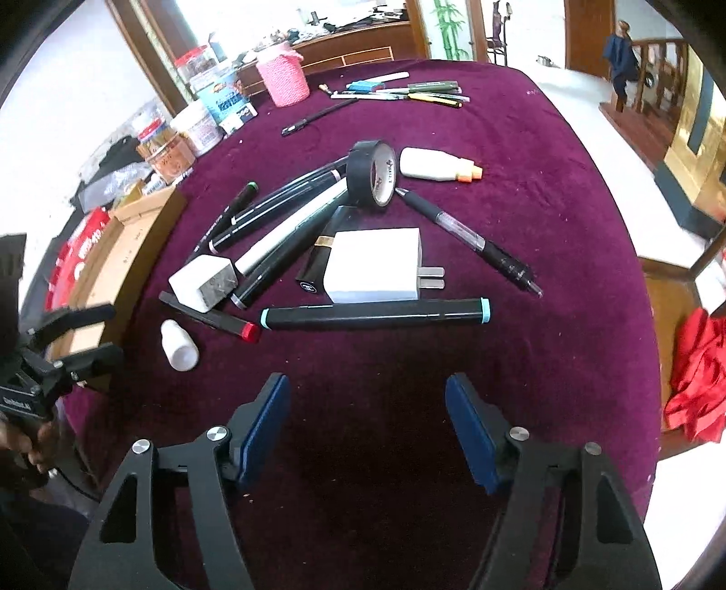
what depth is the surface at <282, 223> at
Use mm.
228
Can you tell me whether the teal-capped marker at <376, 312> or the black tape roll at <372, 174> is closer to the camera?
teal-capped marker
Camera-to-pink knitted basket at <284, 76> range (mm)?
385
Tell me how far into the scene the surface at <512, 123> sits, measured from the camera. Use mm.
255
